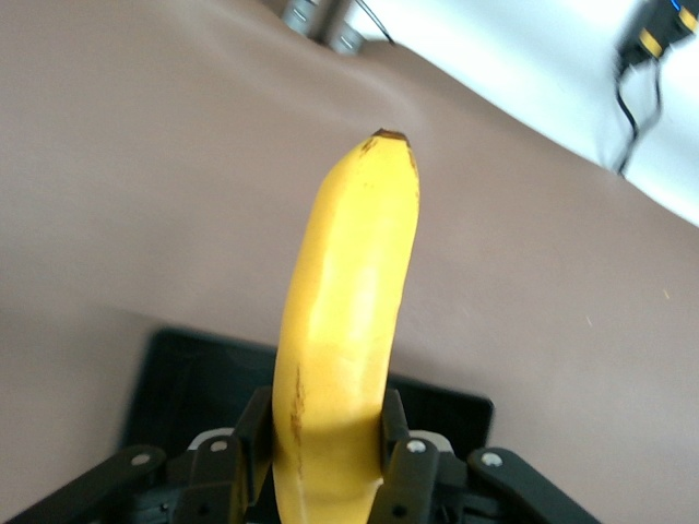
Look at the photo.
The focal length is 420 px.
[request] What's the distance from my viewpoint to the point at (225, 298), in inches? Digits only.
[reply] 16.9
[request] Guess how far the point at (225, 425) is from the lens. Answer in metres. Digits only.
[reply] 0.422
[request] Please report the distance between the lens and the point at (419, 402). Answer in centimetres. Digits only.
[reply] 46.6
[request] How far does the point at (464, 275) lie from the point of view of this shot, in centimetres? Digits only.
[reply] 51.9
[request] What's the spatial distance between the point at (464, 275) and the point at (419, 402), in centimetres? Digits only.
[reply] 16.1
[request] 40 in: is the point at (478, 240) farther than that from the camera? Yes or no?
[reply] No.
